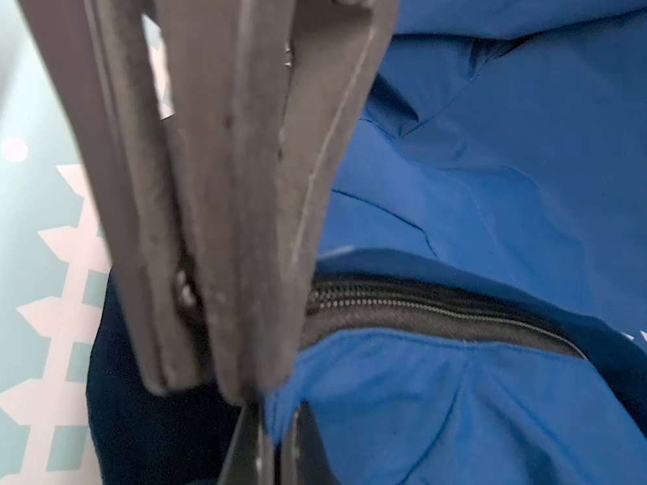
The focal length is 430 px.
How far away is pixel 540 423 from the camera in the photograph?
0.543ft

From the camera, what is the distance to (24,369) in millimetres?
333

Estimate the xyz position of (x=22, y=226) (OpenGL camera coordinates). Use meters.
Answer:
(-0.253, 0.013, -0.339)

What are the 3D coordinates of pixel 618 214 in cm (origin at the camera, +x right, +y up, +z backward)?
(17.4, 1.8, -28.1)

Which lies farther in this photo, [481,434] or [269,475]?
[481,434]

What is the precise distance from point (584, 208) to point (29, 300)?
1.339 feet

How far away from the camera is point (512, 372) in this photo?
0.17 metres

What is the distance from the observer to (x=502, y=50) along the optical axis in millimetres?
304

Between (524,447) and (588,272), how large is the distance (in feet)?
0.49

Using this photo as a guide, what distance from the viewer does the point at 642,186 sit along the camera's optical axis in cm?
28.1

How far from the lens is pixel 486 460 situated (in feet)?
0.52

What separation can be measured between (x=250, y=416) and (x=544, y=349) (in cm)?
12.6

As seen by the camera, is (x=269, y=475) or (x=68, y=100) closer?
(x=68, y=100)

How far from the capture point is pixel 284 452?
8.4cm

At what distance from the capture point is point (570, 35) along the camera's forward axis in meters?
0.29

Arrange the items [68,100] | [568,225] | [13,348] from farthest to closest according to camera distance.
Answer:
[13,348] → [568,225] → [68,100]

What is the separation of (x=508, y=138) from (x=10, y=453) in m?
0.41

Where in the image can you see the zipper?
[423, 305]
